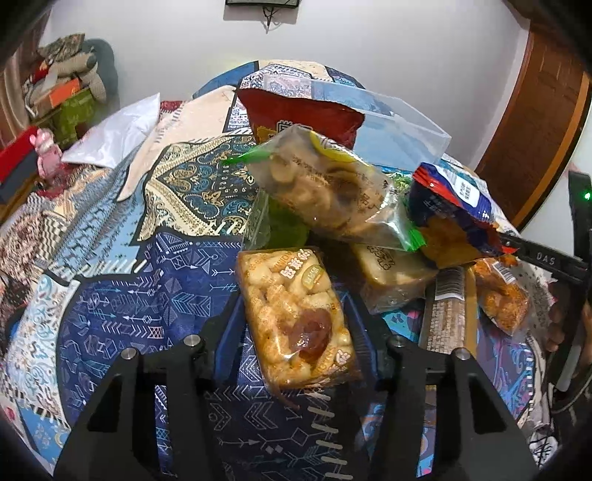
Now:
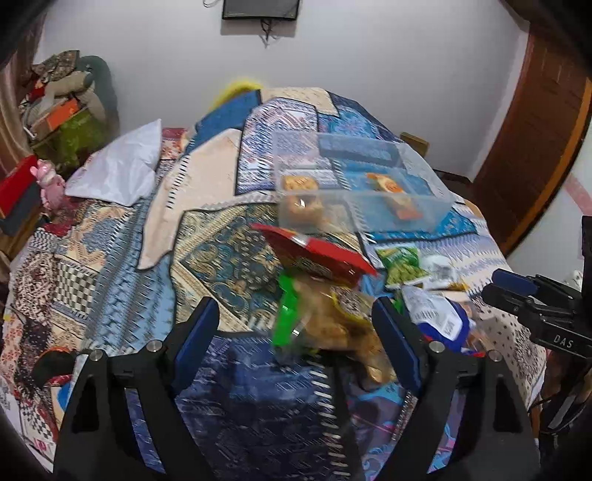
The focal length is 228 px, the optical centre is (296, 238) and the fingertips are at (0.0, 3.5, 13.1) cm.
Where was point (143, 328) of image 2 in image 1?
[105, 243]
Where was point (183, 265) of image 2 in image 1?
[160, 181]
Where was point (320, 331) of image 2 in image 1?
[297, 185]
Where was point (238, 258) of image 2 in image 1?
[218, 174]
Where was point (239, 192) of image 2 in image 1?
[228, 130]
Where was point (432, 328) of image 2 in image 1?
[444, 180]
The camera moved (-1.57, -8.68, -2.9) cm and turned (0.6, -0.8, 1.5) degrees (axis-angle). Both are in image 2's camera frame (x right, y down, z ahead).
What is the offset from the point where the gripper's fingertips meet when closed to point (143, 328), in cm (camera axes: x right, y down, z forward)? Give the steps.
Match in image 1: (105, 243)
Lens distortion: too large to triangulate
Depth by eye ≈ 19.6 cm
Right of the camera ≈ -16.9 cm
Down from the camera ≈ 9.9 cm
Offset = (right, down, depth) - fingertips = (-16.9, 9.9, 19.6) - (0.0, 3.5, 13.1) = (-16.9, 6.4, 6.5) cm
Would closing now pinch that exact spot? no
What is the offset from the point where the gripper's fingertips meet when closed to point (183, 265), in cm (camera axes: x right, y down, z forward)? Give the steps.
Match in image 1: (160, 181)
Lens distortion: too large to triangulate
Depth by eye ≈ 23.8 cm
Right of the camera ≈ -13.0 cm
Down from the camera ≈ 3.1 cm
Offset = (right, down, depth) - fingertips = (-13.0, 3.1, 23.8) - (0.0, 3.5, 13.1) = (-13.0, -0.4, 10.7) cm
Would closing now pinch that exact spot? no
